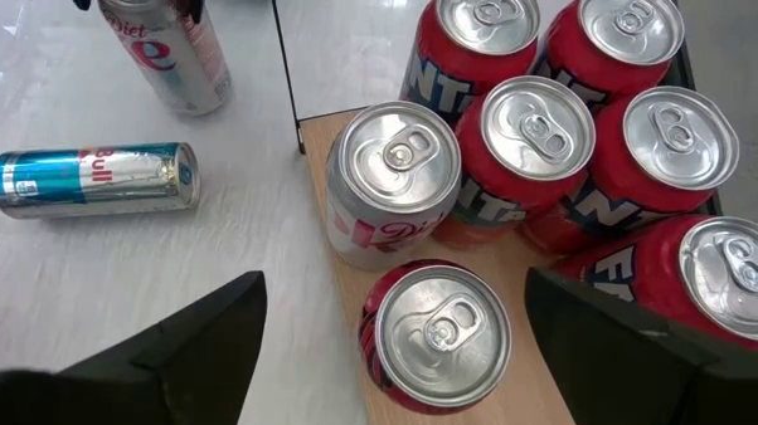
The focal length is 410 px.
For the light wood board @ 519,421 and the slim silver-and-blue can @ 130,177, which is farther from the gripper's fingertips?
slim silver-and-blue can
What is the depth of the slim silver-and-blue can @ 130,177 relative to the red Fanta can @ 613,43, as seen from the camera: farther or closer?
farther
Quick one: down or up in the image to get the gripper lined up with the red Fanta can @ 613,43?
up
